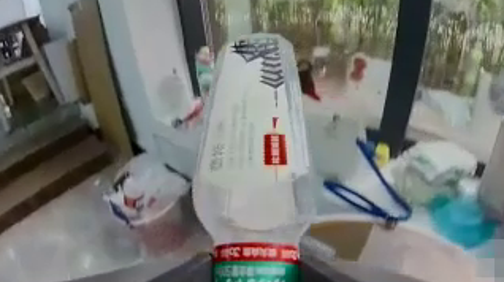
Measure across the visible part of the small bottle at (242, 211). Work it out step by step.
Physical size: about 5.6 cm
Edges: (197, 211), (314, 211)
Apparent size = 314 - 197 = 117 px
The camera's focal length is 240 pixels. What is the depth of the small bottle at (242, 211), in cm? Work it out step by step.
Depth = focal length * physical size / apparent size = 240 * 5.6 / 117 = 11.5 cm
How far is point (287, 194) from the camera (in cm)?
10.6
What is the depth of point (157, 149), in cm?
117.5
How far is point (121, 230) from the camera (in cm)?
97.6
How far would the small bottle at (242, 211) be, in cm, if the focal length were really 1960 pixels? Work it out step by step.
Depth = focal length * physical size / apparent size = 1960 * 5.6 / 117 = 93.8 cm
